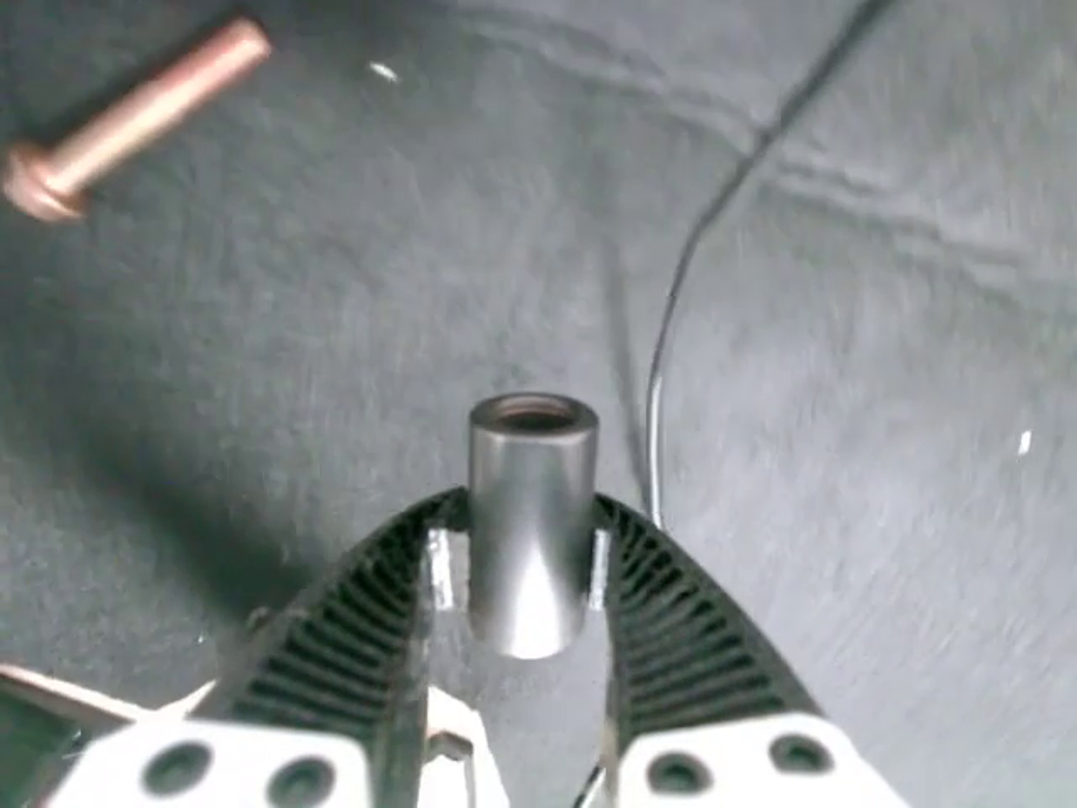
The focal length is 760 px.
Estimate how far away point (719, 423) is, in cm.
24.5
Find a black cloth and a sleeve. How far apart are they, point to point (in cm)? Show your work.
Black cloth: at (911, 337), depth ~ 23.6 cm
Sleeve: at (532, 529), depth ~ 10.8 cm
Offset in the image plane ~ 12.2 cm
Depth offset = 23.6 - 10.8 = 12.8 cm
Straight-line distance = sqrt(offset in the image plane**2 + depth offset**2) = sqrt(12.2**2 + 12.8**2) = 17.7 cm
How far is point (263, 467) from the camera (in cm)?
24.7
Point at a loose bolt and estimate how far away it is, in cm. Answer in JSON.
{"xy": [130, 113], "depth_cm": 20.9}
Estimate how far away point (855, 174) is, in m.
0.22
